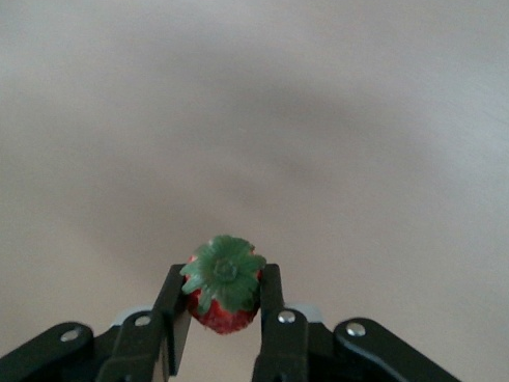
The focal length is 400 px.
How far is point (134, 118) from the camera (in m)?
0.452
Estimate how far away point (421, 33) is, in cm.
34.0
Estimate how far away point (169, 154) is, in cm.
43.8
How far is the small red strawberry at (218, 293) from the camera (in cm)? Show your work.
True size ≈ 3.1 cm
Edge pixels: (213, 329), (228, 236)
Apparent size = √((228 − 213)² + (329 − 236)²) = 94 px
Depth = focal length × true size ÷ apparent size = 400 × 3.1 ÷ 94 = 13.2 cm
